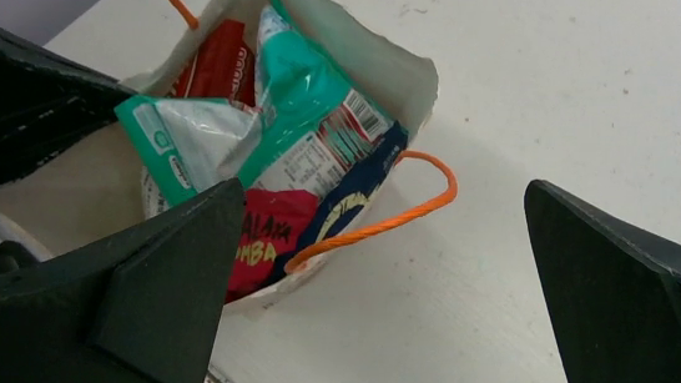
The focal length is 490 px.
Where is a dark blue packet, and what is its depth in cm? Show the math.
Pixel: (343, 203)
Endpoints: (271, 284), (406, 132)
Span in the image = √((406 − 271)² + (284 − 132)²) = 203 px
Physical span ≈ 12.9 cm
Depth = focal length × physical span ÷ span in the image = 490 × 12.9 ÷ 203 = 31.1 cm
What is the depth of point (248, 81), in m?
0.319
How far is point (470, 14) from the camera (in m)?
0.594
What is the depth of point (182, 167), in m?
0.272
